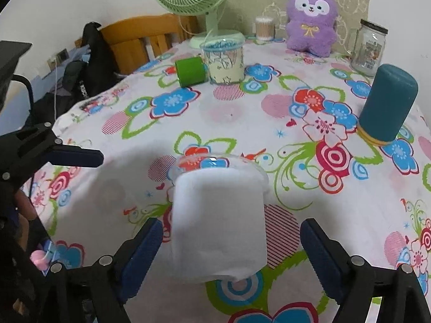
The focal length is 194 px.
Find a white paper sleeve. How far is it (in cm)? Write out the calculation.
Pixel: (220, 221)
Endpoints: (172, 226), (265, 223)
Size in pixels = sqrt((265 - 172)^2 + (226 - 223)^2) = 93 px
Physical size: about 5.9 cm
Distance from the camera = focal length * physical size / size in pixels = 194 * 5.9 / 93 = 12.3 cm
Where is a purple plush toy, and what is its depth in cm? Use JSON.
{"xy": [311, 20], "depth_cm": 34.6}
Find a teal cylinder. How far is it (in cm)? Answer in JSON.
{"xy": [388, 108], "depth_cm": 17.0}
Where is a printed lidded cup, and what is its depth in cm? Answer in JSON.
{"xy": [223, 59], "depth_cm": 27.2}
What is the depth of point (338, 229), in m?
0.156
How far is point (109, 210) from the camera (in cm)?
18.2
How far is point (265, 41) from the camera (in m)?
0.489
